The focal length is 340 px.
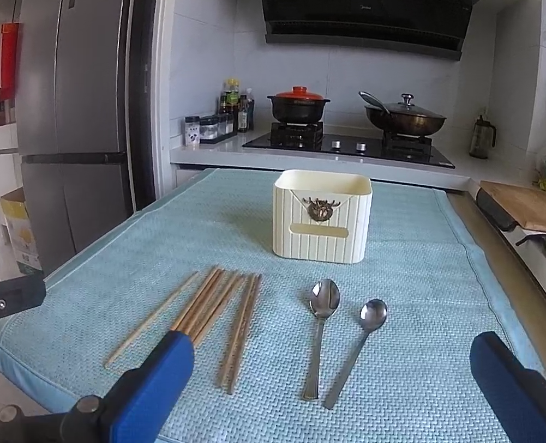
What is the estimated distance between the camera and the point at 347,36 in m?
1.283

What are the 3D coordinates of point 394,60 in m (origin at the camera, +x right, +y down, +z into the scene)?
(0.529, -0.752, 1.340)

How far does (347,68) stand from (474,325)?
1.342 metres

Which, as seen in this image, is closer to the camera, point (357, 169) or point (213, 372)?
point (213, 372)

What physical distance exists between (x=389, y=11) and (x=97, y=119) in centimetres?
123.5

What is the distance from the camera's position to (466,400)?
0.908 ft

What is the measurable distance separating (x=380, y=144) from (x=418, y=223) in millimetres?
676

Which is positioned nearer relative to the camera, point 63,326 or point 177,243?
point 63,326

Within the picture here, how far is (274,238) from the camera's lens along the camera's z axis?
0.579 meters

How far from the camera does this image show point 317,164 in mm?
1033

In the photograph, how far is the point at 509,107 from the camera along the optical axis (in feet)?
3.378

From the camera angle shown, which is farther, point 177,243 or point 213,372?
point 177,243

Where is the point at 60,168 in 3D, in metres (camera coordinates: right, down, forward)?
(-0.979, -0.241, 1.290)

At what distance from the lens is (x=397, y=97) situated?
1.400 m

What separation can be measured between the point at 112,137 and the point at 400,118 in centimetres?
105.9

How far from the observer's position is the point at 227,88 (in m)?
1.495

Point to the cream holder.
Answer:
[322,216]

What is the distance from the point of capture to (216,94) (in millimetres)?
1457
